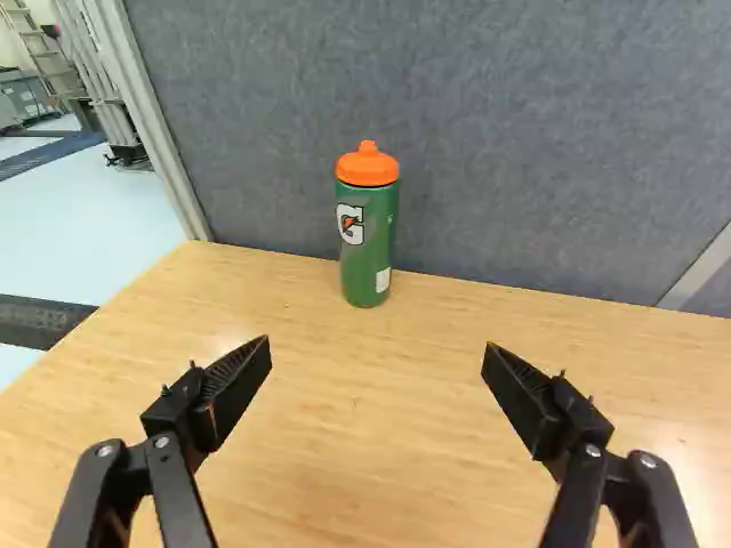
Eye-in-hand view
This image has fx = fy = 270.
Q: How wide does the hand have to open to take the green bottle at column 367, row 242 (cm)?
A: 7 cm
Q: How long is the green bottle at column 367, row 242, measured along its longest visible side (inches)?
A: 9 in
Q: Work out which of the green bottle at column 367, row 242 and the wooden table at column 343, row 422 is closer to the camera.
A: The wooden table
